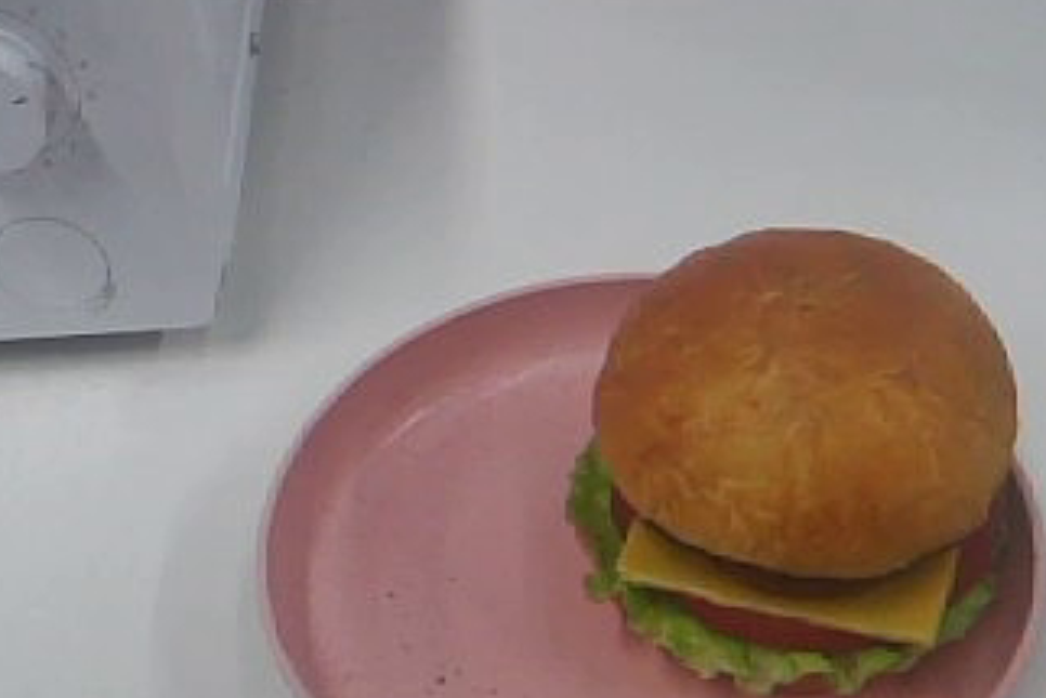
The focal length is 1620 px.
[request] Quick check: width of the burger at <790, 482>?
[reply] That'd be about 4.5 in.
